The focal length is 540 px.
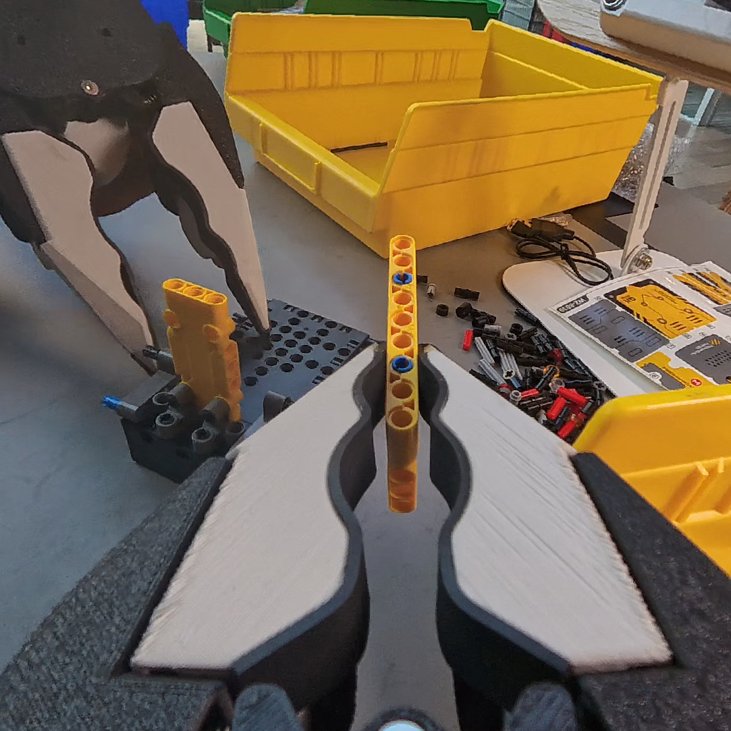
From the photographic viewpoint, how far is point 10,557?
195 mm

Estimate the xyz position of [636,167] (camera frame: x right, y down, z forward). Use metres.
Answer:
(0.255, -0.179, 0.496)

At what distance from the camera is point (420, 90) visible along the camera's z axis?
1.811 feet

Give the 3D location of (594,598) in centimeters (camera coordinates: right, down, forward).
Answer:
(3.1, 3.1, 6.6)

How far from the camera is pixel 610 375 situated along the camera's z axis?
11.74 inches

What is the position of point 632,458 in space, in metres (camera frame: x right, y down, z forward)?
(0.073, 0.026, 0.139)

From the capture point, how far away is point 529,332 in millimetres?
323

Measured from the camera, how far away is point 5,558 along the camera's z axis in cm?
19.5

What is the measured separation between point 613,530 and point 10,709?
0.256ft

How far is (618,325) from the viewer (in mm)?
326

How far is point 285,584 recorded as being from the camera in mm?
72

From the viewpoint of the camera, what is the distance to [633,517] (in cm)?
7.8

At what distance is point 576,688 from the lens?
0.188 ft
